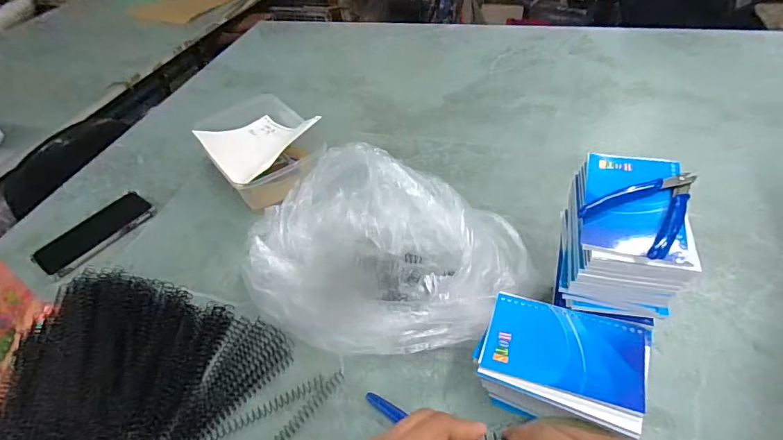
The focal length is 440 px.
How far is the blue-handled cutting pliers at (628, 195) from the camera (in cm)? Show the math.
Opposite edges: (578, 214), (685, 214)
Physical size across the line of sight ≈ 9.5 cm
Apparent size = 685 - 578 = 107 px
Distance = focal length × physical size / apparent size = 440 × 9.5 / 107 = 39.1 cm
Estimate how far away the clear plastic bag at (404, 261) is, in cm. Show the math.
Opposite edges: (242, 266), (531, 266)
Physical size across the line of sight ≈ 33.5 cm
Apparent size = 531 - 242 = 289 px
Distance = focal length × physical size / apparent size = 440 × 33.5 / 289 = 51.0 cm
